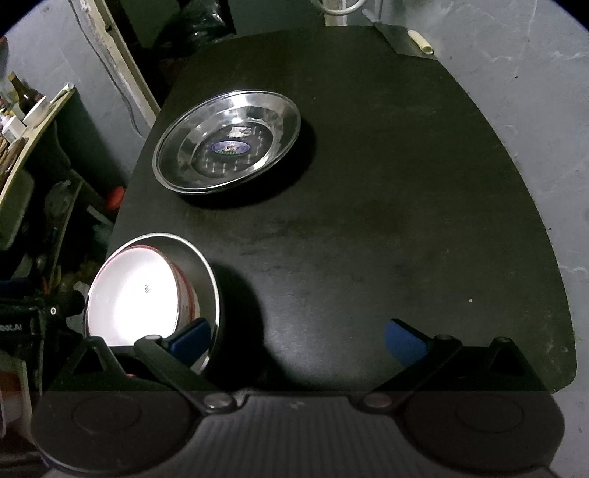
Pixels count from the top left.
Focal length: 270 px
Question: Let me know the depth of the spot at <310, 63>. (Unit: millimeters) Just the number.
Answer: 361

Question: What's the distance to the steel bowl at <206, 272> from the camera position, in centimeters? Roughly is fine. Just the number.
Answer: 17

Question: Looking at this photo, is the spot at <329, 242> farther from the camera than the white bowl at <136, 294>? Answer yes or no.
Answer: yes

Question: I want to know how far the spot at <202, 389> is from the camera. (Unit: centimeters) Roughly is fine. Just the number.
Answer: 6

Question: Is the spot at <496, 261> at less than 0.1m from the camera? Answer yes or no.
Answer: no

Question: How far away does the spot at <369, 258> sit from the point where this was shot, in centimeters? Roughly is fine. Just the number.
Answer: 22

